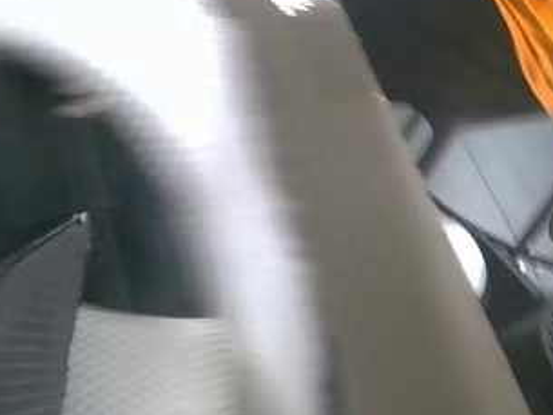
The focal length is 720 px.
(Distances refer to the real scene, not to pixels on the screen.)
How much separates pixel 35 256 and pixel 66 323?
0.012 m

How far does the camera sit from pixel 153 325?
0.338 ft

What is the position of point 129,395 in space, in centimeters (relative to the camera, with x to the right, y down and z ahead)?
(-2.0, 2.6, 9.8)

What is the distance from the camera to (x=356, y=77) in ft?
0.796

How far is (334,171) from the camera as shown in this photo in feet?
0.682

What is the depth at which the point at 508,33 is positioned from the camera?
838 millimetres

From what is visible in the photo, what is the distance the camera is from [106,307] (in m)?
0.105

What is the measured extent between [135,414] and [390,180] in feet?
0.436

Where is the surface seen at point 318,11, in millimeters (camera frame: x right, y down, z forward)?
(15, -72, 262)

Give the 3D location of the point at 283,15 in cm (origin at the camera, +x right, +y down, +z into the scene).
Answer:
(0.3, -6.9, 25.4)

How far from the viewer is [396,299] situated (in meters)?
0.183

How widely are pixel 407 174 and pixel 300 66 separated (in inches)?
2.06

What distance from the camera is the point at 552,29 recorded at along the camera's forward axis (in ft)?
2.755

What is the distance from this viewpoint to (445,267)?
0.643ft

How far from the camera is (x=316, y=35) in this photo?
0.252m
